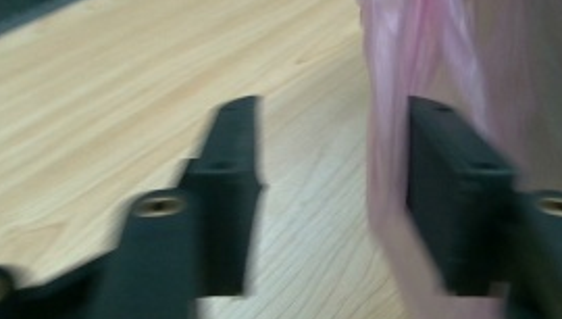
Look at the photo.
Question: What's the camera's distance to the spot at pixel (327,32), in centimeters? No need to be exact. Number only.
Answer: 33

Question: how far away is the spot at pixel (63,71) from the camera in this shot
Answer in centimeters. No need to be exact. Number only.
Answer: 31

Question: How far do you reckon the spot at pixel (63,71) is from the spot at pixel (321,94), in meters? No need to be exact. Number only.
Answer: 0.18

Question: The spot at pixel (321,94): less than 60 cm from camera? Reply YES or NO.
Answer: YES

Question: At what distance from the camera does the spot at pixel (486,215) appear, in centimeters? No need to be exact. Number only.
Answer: 8

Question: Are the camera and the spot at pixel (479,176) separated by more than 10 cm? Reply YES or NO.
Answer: NO

